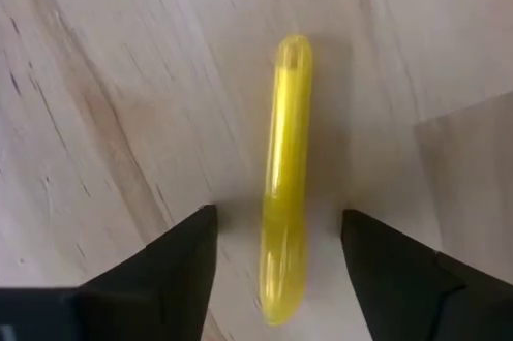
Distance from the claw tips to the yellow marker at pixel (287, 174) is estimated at 2.3cm.
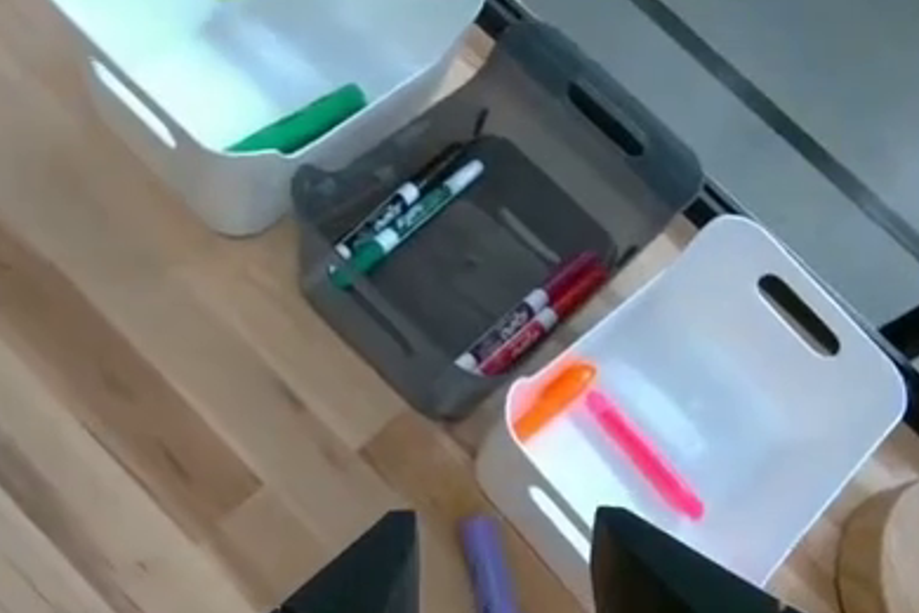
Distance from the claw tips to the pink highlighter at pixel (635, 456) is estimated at 32.6cm.
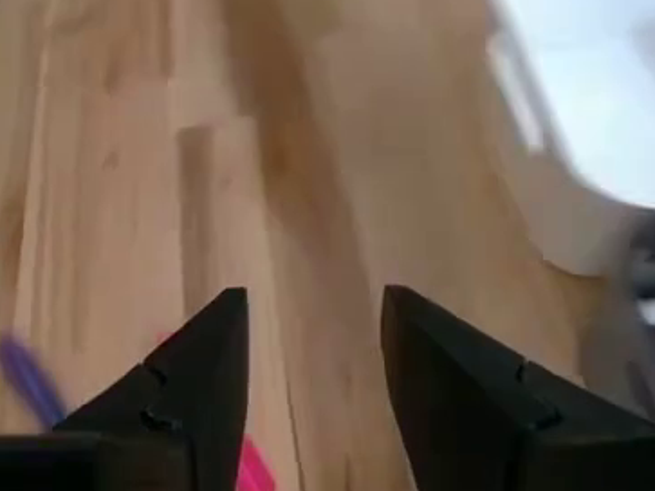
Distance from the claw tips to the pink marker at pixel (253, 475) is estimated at 16.0cm.
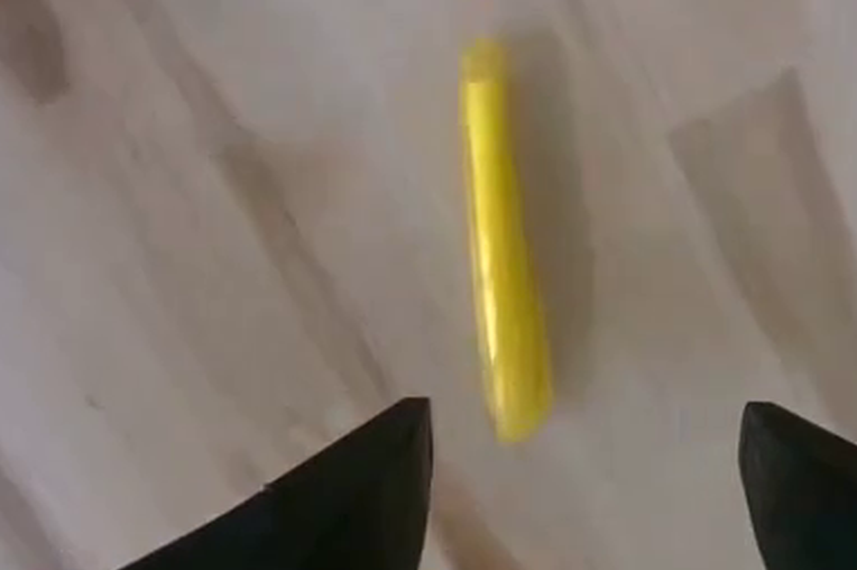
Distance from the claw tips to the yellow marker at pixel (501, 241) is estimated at 6.8cm.
